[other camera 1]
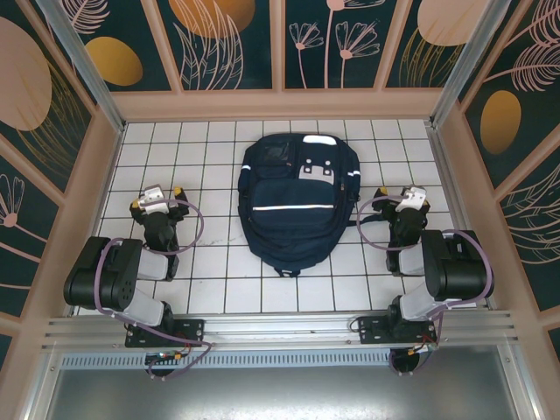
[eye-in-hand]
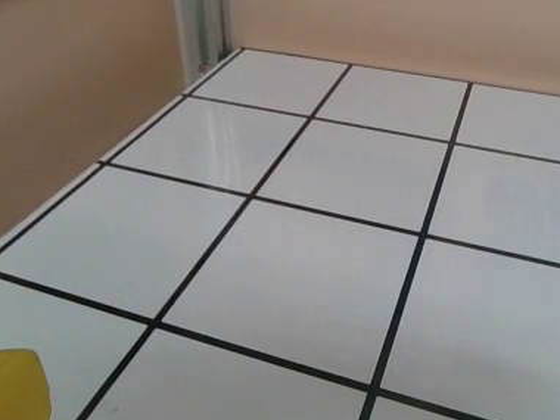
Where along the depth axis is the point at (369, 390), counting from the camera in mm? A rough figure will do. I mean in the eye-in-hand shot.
Approximately 232 mm.

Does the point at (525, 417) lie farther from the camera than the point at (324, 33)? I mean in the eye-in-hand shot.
Nope.

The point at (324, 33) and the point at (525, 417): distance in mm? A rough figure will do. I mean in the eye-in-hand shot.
Approximately 377 mm.

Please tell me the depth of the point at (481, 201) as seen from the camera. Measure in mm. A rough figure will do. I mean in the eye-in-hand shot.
Approximately 327 mm.

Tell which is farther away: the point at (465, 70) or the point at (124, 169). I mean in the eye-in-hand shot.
The point at (465, 70).

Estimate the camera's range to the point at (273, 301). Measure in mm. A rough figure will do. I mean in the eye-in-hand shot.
Approximately 272 mm.

